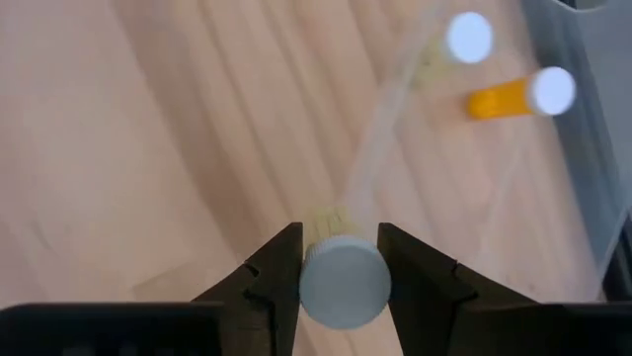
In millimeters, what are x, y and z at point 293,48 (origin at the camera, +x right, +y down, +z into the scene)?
(-14, -90, 220)

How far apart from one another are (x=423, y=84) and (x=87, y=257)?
26.1 cm

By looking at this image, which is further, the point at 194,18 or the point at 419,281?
the point at 194,18

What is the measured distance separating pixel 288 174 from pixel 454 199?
13.2 centimetres

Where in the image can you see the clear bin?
(513, 148)

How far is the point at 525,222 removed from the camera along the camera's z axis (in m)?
0.263

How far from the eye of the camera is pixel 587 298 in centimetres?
28.0

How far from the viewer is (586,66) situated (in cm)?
25.6

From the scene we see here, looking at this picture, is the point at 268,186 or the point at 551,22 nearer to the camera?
the point at 268,186

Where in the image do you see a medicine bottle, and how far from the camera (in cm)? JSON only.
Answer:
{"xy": [344, 282], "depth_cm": 8.3}

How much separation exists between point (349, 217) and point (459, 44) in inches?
5.11

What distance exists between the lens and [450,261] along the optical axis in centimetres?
7.6

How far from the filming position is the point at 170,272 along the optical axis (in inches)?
8.40

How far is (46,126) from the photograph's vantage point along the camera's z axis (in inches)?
7.75

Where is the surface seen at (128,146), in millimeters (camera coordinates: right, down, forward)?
(-120, -21, 206)

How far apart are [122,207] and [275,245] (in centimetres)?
16.7

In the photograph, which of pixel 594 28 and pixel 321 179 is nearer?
pixel 321 179

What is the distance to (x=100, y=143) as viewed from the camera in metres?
0.203

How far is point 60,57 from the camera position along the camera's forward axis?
198 mm
